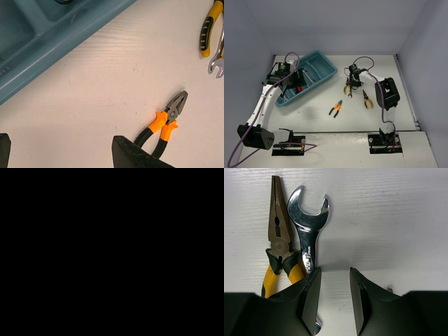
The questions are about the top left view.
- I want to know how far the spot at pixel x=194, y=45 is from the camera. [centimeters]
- 43.1 centimeters
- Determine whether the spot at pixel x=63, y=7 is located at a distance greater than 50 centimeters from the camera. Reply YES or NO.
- NO
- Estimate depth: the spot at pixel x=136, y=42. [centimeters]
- 38.4 centimeters
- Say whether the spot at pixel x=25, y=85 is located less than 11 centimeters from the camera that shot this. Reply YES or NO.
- NO
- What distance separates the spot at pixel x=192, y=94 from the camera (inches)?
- 17.6 inches
